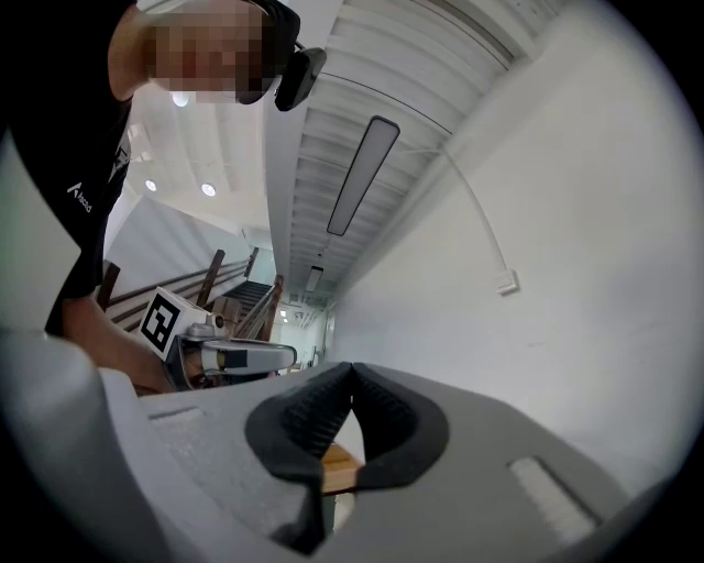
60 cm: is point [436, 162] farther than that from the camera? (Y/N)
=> Y
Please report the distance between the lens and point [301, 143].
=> ~125 cm
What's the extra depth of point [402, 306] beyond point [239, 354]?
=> ~122 cm
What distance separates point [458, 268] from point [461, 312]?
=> ~26 cm
